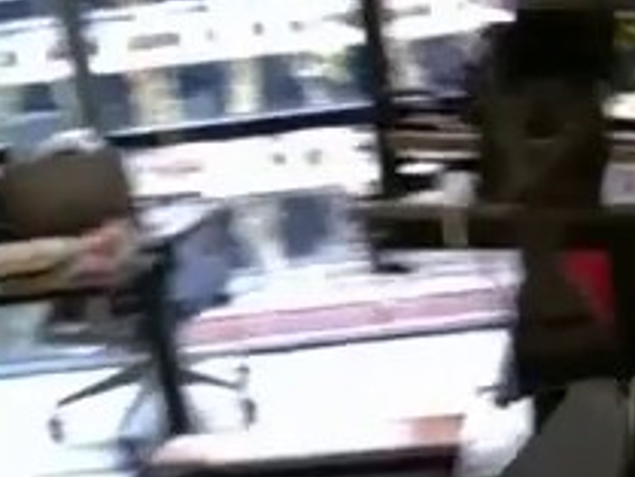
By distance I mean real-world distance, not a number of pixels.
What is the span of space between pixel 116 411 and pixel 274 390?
519mm

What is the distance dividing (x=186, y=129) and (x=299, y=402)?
105.1 cm

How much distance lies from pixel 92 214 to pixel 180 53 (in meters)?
1.253

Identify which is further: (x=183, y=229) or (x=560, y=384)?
(x=183, y=229)

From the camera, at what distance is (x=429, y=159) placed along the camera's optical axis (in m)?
0.543

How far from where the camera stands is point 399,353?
11.395 feet

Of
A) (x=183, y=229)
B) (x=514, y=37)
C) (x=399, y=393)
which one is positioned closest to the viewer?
(x=514, y=37)

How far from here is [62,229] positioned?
2.383m

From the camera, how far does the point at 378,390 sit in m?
3.201

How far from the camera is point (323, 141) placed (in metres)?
3.538

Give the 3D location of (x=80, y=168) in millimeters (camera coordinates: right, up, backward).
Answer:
(-537, 162, -2446)

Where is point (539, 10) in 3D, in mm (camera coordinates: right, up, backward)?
(115, 118, -500)

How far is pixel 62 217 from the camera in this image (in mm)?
2392

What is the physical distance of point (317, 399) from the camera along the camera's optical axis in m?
3.205

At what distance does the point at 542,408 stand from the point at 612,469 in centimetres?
72.0

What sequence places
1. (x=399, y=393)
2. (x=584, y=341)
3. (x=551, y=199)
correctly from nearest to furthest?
(x=551, y=199) → (x=584, y=341) → (x=399, y=393)

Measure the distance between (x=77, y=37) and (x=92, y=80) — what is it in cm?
14.7

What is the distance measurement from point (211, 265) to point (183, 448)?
2102mm

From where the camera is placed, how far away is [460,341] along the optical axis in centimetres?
350.5

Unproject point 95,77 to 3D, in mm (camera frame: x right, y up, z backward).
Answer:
(-731, 547, -3560)

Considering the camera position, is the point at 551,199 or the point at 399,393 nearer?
the point at 551,199

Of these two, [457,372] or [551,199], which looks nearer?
[551,199]

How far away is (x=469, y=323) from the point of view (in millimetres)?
3621
